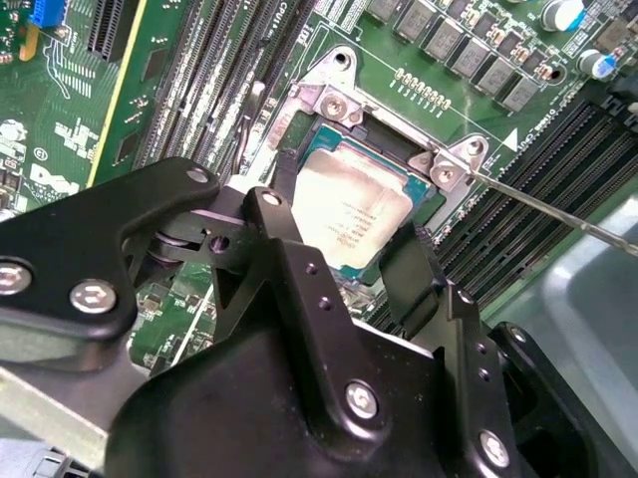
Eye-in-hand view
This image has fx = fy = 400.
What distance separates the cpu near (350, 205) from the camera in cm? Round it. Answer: 15 cm
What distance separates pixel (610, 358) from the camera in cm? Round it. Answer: 13 cm
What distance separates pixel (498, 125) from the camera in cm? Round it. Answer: 14 cm
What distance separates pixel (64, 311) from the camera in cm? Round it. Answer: 6 cm
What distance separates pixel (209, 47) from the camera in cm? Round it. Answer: 13 cm
